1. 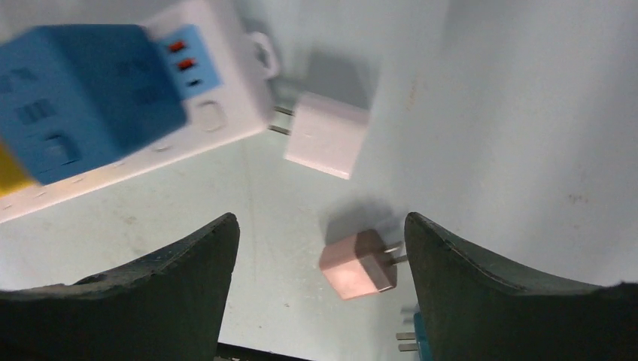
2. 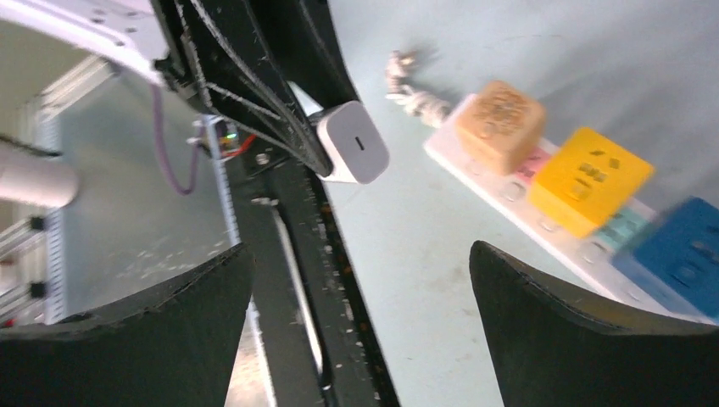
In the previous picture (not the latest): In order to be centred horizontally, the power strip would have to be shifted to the right.
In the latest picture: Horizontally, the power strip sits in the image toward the right.
